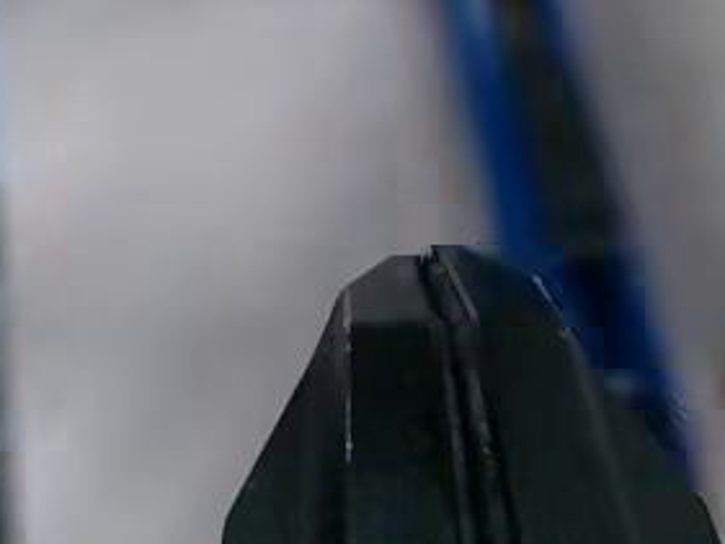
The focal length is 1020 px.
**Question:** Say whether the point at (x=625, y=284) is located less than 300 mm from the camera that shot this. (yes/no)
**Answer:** yes

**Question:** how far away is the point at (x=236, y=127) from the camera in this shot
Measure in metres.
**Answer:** It's about 0.130 m away.

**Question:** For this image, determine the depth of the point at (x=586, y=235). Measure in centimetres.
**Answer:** Close to 11.3 cm.

